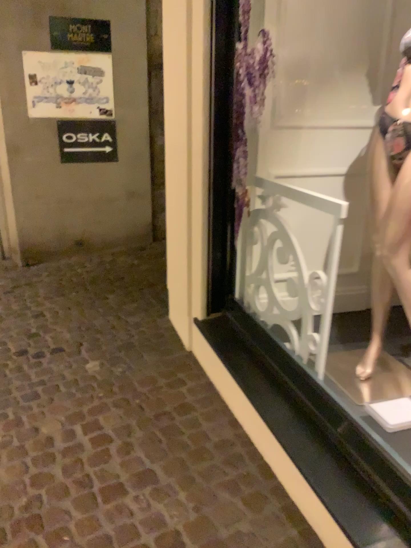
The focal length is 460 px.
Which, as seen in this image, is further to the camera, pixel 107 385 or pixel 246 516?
pixel 107 385

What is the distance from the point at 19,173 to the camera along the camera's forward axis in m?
4.39

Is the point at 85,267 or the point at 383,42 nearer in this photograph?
the point at 383,42

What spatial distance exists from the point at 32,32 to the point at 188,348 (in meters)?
3.22

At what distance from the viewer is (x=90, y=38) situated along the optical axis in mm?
4242

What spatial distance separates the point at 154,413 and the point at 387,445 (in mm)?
1075

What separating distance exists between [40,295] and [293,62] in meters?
2.66

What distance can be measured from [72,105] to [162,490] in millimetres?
3725

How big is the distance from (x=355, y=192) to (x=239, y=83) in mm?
846

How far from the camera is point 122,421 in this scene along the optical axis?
2.14 metres

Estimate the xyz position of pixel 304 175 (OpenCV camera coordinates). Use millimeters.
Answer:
(504, -469, 2334)

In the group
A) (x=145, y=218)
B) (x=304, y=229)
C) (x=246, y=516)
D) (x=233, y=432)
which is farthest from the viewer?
(x=145, y=218)

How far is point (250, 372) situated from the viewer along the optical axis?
206cm

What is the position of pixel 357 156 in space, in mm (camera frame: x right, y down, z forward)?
(790, -578, 2379)

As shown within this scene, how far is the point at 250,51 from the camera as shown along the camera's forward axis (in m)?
2.01

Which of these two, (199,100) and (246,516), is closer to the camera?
(246,516)

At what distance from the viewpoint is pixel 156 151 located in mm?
4906

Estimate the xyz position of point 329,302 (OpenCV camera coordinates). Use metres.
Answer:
(0.51, 0.14, 1.89)

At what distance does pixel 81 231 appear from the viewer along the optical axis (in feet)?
15.6

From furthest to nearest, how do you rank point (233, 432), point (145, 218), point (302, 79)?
point (145, 218) → point (302, 79) → point (233, 432)

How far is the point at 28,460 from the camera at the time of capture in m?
1.92

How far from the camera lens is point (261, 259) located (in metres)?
2.39

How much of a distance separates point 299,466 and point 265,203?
1.14m
